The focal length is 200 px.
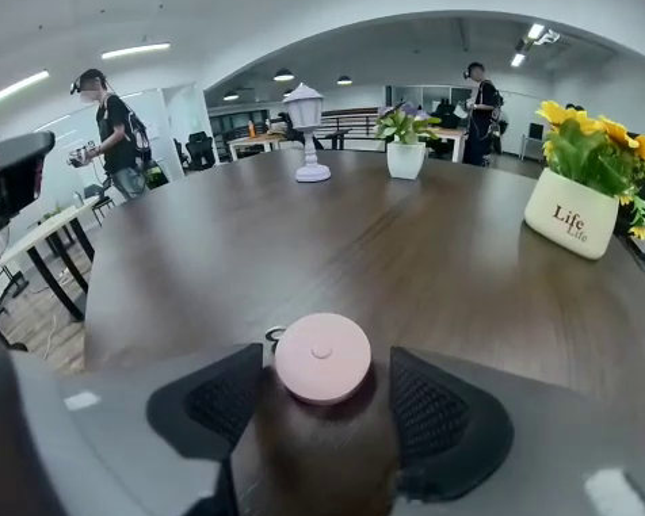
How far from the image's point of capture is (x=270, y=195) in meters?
0.36

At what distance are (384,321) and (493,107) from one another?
10.146 ft

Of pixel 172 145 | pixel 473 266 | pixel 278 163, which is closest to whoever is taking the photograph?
pixel 473 266

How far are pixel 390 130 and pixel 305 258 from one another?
11.12 inches

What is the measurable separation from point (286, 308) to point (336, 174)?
1.226 feet

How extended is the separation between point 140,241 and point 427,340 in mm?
397

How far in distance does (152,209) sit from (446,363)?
1.933ft

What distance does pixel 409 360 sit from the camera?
0.08 meters

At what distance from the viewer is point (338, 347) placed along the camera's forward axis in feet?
0.31

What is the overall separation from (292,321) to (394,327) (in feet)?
0.23

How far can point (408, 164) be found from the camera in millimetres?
349

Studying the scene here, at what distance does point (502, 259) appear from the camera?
0.16 meters

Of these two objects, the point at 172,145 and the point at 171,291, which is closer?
the point at 171,291

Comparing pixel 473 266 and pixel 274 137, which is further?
pixel 274 137

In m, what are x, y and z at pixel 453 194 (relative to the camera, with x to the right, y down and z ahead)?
(0.221, -0.105, 0.299)

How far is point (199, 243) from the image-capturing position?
0.24 meters

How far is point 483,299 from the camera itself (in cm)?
13.2

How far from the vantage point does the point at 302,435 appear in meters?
0.08

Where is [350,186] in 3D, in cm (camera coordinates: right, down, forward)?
(5.1, -13.2, 36.0)

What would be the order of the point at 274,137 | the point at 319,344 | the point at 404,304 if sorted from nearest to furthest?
1. the point at 319,344
2. the point at 404,304
3. the point at 274,137

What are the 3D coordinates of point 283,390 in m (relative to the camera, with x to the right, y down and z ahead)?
(-0.021, 0.073, 0.100)

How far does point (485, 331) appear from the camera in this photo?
0.11 metres
